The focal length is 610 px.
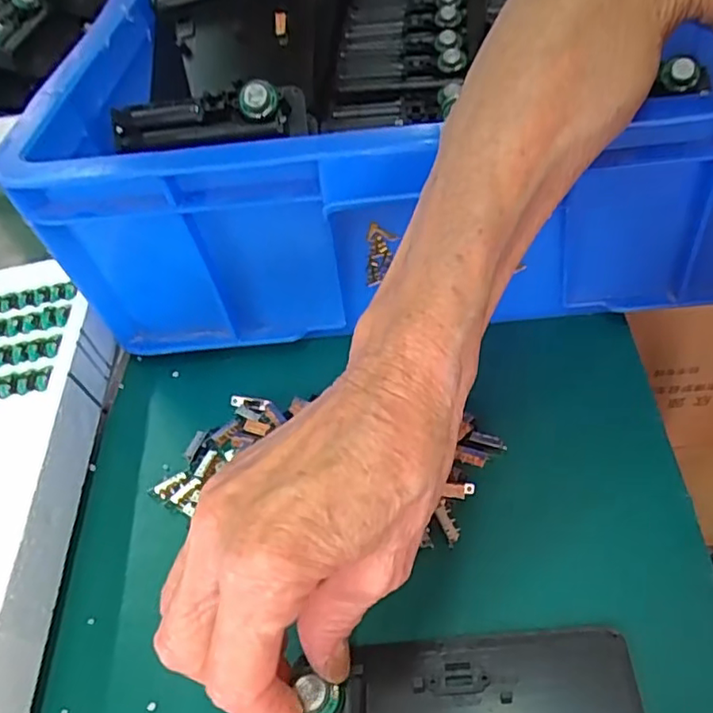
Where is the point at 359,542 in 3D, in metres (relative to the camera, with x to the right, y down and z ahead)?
(0.002, 0.055, 0.173)

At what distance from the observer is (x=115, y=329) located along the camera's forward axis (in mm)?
372

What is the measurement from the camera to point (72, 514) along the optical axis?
298mm

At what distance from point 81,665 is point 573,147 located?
0.28m

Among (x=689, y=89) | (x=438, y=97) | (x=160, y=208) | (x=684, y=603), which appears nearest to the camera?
(x=684, y=603)

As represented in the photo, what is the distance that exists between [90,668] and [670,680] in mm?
234

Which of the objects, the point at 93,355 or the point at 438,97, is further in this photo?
the point at 438,97

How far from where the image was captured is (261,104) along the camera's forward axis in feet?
1.20

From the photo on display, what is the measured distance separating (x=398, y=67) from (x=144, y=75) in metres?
0.18

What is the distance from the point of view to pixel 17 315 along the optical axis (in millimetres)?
392

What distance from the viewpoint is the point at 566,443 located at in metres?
0.30

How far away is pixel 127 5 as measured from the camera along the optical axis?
44.3 cm

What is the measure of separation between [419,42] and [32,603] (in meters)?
0.47

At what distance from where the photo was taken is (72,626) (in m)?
0.27

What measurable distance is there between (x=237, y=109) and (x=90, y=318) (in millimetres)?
142

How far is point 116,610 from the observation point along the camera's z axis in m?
0.27

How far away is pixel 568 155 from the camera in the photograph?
223 mm

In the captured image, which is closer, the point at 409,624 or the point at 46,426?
the point at 409,624

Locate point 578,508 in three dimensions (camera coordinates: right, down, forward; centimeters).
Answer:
(10.5, 7.2, 27.0)

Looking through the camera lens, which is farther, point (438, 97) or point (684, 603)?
point (438, 97)

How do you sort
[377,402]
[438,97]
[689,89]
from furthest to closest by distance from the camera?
[438,97] > [689,89] > [377,402]

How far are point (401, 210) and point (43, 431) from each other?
201 millimetres

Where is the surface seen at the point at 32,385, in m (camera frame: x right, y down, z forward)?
(-0.167, 0.019, 0.344)
